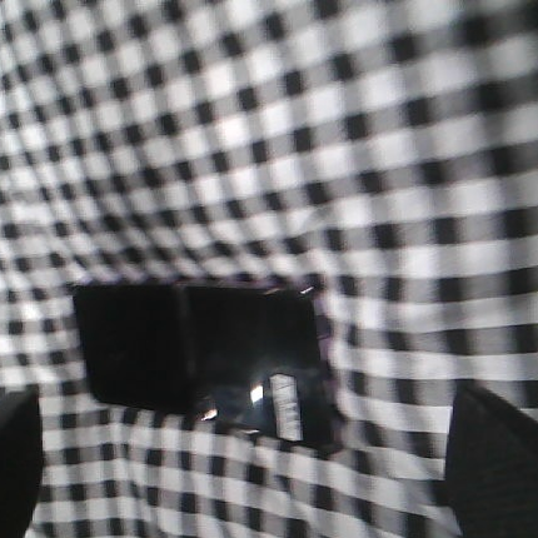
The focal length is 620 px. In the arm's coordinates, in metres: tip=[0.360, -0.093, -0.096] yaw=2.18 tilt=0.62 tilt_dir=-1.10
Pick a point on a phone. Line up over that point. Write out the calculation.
Phone: at (203, 357)
Going straight down, the gripper lands at: (446, 291)
Gap right in the picture ≈ -0.119 m
Gap up in the picture ≈ -0.061 m
Picture right, in the arm's axes = (cos(yaw), sin(yaw)) = (cos(2.18), sin(2.18)) = (-0.572, 0.820)
Picture up, in the arm's axes = (-sin(yaw), cos(yaw)) = (-0.820, -0.572)
Move = gap right * picture right + gap up * picture up = -0.119 * (-0.572, 0.820) + (-0.061) * (-0.820, -0.572) = (0.118, -0.063) m
Target = tip + move = (0.360, -0.093) + (0.118, -0.063) = (0.478, -0.156) m
Distance to move = sqrt(0.118^2 + (-0.063)^2) = 0.134 m
Already lined up (within 0.02 m)? 0.134 >= 0.02, so no
